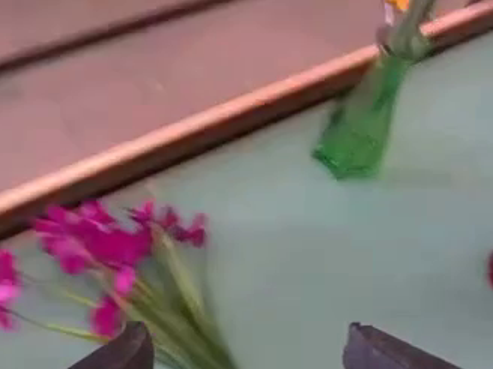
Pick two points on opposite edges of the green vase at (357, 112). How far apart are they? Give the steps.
Actual size ≈ 4.6 cm
Edge pixels: (339, 106), (392, 124)
Size in pixels = sqrt((392 - 339)^2 + (124 - 106)^2) = 56 px
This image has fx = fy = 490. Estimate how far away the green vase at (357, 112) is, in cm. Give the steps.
Depth = focal length * actual size / size in pixels = 490 * 4.6 / 56 = 40.2 cm
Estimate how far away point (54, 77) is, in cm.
161.1
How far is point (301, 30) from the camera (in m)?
1.756
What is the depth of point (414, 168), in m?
0.446
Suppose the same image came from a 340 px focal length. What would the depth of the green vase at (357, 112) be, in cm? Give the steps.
Depth = focal length * actual size / size in pixels = 340 * 4.6 / 56 = 27.9 cm
